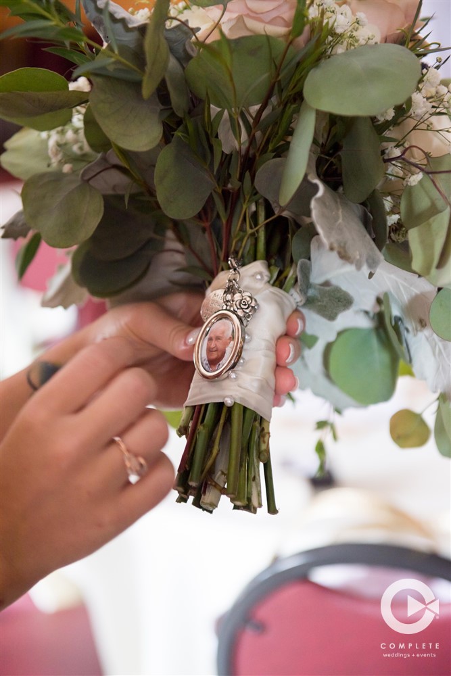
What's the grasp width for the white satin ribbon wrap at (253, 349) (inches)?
That'd be about 1.7 in.
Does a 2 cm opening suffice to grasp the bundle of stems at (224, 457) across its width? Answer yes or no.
no
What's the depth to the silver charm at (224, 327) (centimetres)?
Its depth is about 39.1 cm.
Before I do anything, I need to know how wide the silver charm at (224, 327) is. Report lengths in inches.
Looks like 0.9 in.
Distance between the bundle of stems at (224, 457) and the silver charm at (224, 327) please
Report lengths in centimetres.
Roughly 6.5 cm.
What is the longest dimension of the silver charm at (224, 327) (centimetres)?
My estimate is 6.0 cm.
